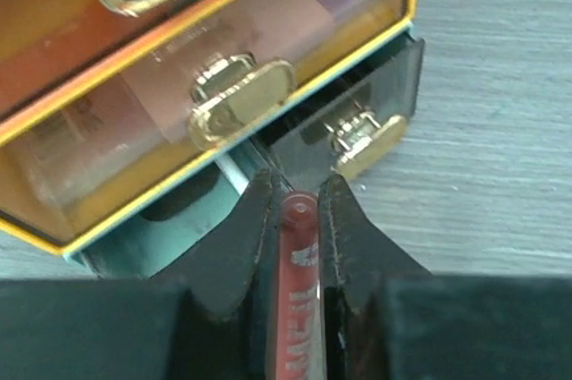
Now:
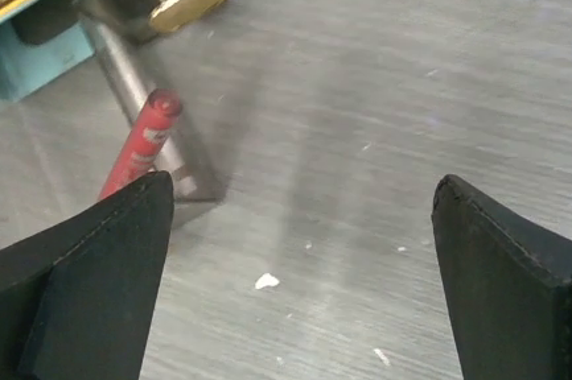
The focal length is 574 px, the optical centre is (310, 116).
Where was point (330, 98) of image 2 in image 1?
[514, 238]
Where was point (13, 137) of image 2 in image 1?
hidden
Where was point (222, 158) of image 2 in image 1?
hidden
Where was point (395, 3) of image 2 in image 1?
[552, 134]
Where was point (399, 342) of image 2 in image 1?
out of view
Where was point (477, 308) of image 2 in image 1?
on the gripper
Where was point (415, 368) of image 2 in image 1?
out of view
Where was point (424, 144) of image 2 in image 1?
out of view
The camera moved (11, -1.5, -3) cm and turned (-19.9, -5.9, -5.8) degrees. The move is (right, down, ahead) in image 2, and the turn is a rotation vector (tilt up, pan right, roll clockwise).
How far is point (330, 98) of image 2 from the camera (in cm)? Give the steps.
Same point in image 1: (514, 238)
Lens distortion: small
Corrected for the turn = (514, 238) rotated by (19.9, 5.9, 5.8) degrees = (575, 61)
Disparity in x = 575 - 330 = 245 px
Pixels from centre = 575 - 310 = 265 px
Depth = (focal length * move right - pixels from centre * move ahead) / disparity = (574 * 11 - 265 * (-3)) / 245 = (6314 - (-795)) / 245 = 7109 / 245 = 29.0 cm
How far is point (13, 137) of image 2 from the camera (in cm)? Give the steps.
Same point in image 1: hidden, so can't triangulate
Depth ≈ 31.6 cm
